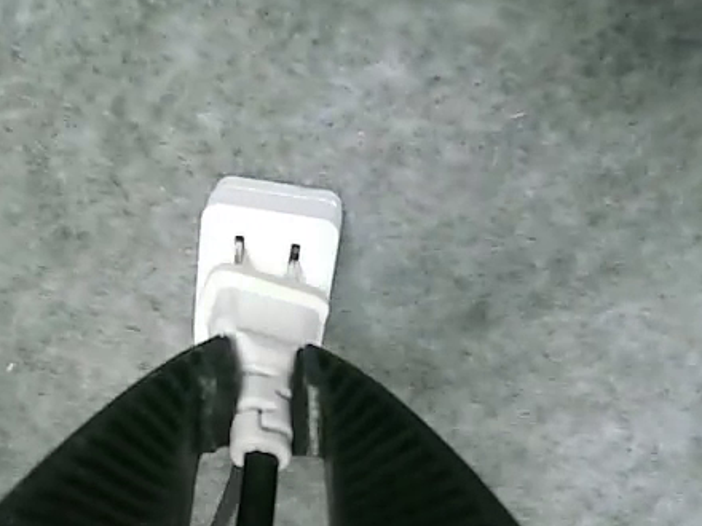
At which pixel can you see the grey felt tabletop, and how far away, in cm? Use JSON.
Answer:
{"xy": [549, 105], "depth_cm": 15.5}

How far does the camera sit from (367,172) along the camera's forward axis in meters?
0.163

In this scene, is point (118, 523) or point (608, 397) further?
point (608, 397)

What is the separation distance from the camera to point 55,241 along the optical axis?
175mm

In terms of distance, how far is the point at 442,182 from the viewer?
0.536 ft

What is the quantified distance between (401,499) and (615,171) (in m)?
0.098

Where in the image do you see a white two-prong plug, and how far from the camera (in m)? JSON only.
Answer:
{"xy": [259, 305], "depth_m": 0.148}

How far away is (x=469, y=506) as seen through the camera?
0.092 metres

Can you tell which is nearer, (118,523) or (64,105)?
(118,523)

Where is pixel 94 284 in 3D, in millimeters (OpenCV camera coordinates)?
(-65, 6, 180)

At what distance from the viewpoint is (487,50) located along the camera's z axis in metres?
0.150

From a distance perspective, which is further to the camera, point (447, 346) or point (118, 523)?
point (447, 346)

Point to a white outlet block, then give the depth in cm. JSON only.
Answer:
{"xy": [280, 208], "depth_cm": 15.4}

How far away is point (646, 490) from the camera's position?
7.93 inches

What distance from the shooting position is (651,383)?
185 mm

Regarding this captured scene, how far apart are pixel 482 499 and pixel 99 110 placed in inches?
4.64

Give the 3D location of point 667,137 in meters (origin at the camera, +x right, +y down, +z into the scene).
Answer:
(0.067, -0.027, 0.157)

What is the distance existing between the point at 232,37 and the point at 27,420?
0.125 meters

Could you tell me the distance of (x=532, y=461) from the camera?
0.652 ft

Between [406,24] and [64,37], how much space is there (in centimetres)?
7.3
